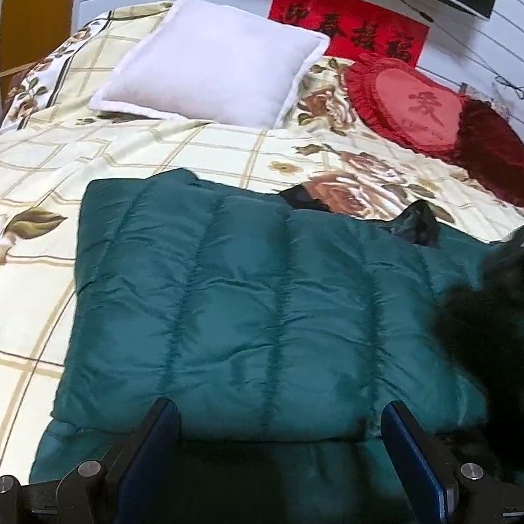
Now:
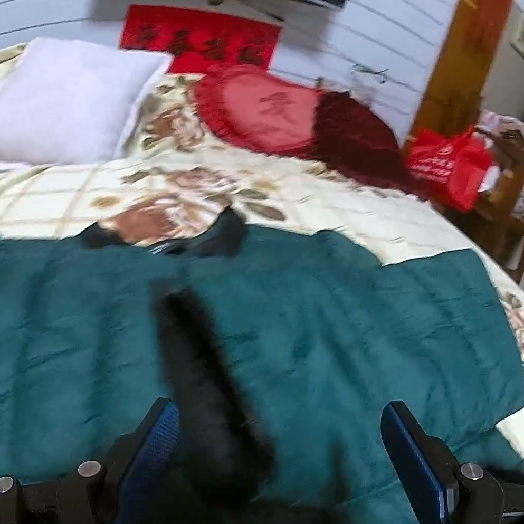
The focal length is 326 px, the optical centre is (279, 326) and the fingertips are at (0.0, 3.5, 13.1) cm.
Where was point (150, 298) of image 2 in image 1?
[407, 277]
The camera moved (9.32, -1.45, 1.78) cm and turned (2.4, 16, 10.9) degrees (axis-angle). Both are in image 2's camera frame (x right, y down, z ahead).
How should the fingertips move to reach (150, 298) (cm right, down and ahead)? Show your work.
Same point in image 1: (407, 277)
Lens distortion: too large to triangulate
Depth by eye ≈ 18.4 cm
Right of the camera ≈ -7.7 cm
Down from the camera ≈ -1.7 cm
From the fingertips = (right, down, depth) − fingertips = (-7.7, -1.7, 18.4) − (0.0, 3.5, 13.1) = (-7.7, -5.2, 5.3) cm
Between the fingers? no
